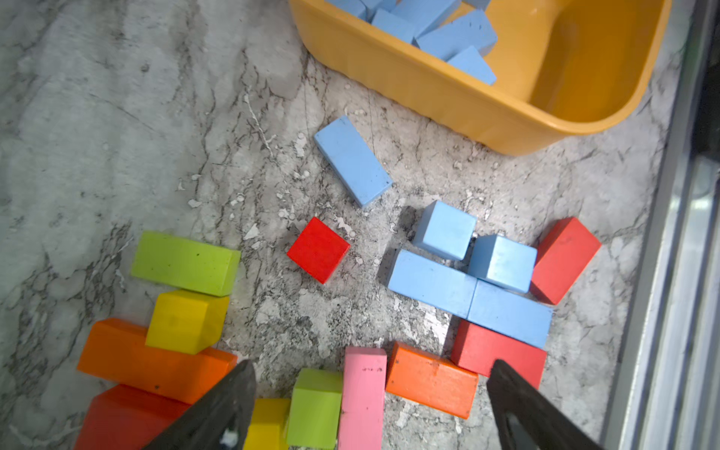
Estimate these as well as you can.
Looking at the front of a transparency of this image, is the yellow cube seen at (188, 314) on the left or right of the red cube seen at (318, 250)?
left
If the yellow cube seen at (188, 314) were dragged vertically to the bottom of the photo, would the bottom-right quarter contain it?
no
